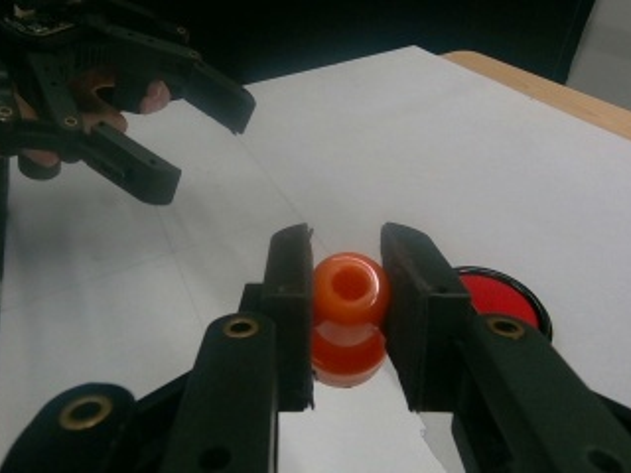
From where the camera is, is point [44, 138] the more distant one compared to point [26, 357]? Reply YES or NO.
NO

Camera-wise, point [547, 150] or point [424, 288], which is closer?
point [424, 288]

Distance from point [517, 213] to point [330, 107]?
roughly 8.8 in

